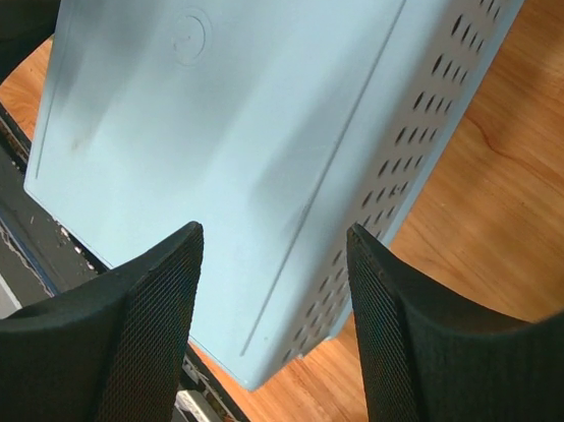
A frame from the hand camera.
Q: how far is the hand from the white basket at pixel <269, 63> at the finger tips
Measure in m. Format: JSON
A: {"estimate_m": 0.066}
